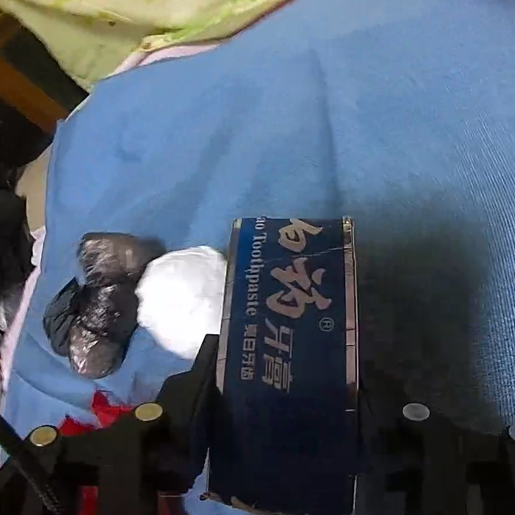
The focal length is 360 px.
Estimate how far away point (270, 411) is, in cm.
8.7
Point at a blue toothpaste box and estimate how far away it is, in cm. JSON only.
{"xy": [292, 363], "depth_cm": 9.3}
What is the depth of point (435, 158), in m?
0.151
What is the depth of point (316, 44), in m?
0.278
